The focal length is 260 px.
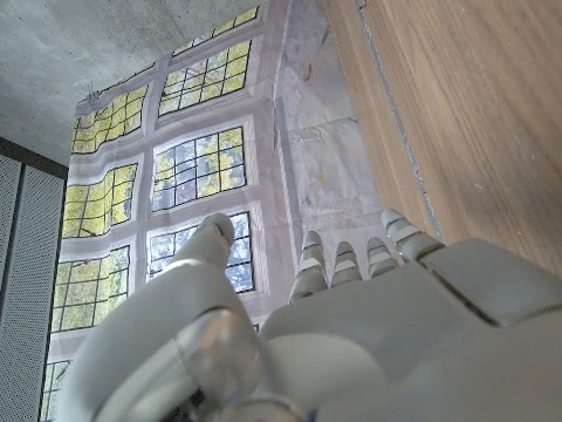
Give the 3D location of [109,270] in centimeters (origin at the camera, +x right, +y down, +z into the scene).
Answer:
(-43.9, 14.2, 71.4)

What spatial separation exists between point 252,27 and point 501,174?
0.870 m

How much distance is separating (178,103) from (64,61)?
0.615 metres

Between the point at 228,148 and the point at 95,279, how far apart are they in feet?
1.604

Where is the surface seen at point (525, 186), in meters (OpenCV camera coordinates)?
(0.136, -0.012, 0.134)

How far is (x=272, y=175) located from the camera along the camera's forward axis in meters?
0.634

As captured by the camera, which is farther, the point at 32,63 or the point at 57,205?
the point at 57,205

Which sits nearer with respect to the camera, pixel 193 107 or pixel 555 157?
pixel 555 157

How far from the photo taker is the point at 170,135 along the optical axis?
781mm

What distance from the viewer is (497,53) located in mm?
135

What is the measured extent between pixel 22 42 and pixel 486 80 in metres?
1.421

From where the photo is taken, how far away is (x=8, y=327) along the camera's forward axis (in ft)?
3.798

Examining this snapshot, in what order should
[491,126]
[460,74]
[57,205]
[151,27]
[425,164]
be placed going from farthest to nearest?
[57,205], [151,27], [425,164], [460,74], [491,126]

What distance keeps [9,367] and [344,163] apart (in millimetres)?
1483

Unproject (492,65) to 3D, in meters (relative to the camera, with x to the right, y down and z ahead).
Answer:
(0.120, -0.076, 0.140)

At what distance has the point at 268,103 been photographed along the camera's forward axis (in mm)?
707

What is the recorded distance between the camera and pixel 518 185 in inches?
5.45

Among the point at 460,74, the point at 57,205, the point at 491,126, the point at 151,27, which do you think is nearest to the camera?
the point at 491,126

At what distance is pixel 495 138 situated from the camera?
14.9 centimetres

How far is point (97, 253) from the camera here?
2.554ft

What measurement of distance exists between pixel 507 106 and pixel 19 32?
4.636ft

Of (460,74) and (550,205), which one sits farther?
(460,74)

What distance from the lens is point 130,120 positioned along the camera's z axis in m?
0.877
